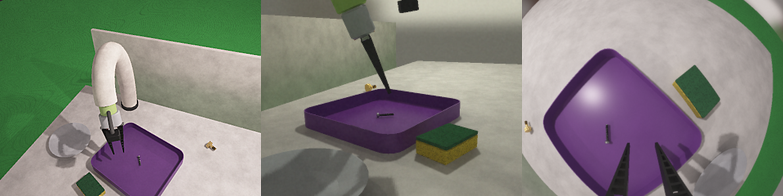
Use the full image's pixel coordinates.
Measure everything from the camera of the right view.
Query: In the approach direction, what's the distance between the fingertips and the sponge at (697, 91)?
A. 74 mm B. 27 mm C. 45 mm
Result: A
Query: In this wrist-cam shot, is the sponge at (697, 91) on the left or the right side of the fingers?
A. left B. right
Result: B
